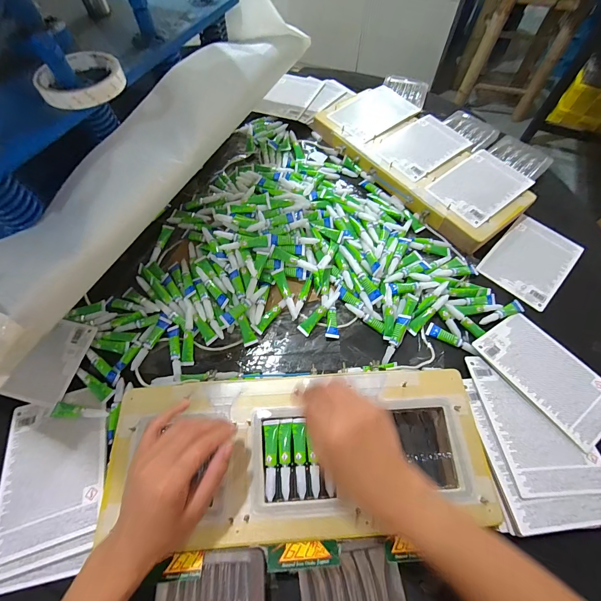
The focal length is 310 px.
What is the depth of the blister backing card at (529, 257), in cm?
51.9
